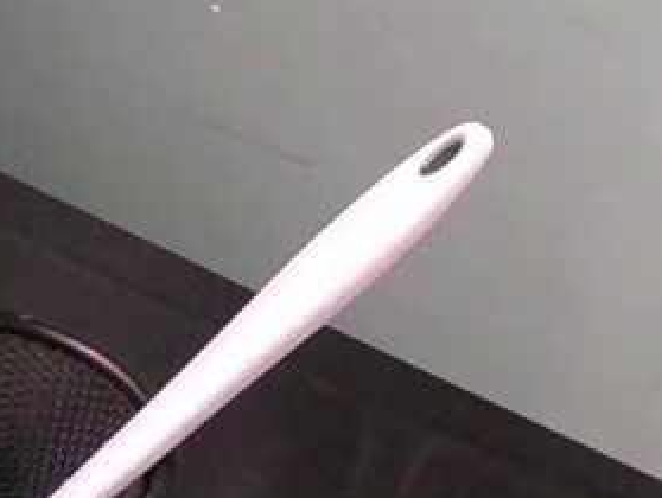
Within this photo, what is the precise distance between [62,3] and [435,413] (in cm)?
53.8

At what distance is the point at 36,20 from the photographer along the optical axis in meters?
0.796

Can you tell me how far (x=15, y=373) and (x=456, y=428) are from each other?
0.231 meters

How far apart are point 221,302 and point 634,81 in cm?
37.8

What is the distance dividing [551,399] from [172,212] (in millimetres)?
360

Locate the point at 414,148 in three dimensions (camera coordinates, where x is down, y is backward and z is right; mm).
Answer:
(-78, -724, 65)

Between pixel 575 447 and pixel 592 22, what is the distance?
1.148 ft

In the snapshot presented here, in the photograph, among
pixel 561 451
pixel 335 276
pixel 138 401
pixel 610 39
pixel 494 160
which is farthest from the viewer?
pixel 494 160

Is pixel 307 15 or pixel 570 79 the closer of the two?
pixel 570 79

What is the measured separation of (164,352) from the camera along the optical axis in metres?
0.391

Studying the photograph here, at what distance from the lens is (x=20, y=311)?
0.386 metres

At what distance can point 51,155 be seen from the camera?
2.756 ft

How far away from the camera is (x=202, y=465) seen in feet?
1.134

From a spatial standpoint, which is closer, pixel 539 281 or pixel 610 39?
pixel 610 39

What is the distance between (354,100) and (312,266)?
22.58 inches

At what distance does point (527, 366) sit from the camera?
2.501 feet

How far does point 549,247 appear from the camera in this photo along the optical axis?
719 mm

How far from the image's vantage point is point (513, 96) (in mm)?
687

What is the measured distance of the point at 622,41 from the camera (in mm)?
649

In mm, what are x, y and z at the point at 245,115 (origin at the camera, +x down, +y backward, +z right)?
(-109, -763, -69)

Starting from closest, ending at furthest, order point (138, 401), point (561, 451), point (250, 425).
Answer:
1. point (138, 401)
2. point (250, 425)
3. point (561, 451)

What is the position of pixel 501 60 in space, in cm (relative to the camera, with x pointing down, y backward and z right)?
(-13.8, -68.0, 12.5)

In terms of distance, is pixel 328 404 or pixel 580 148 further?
pixel 580 148
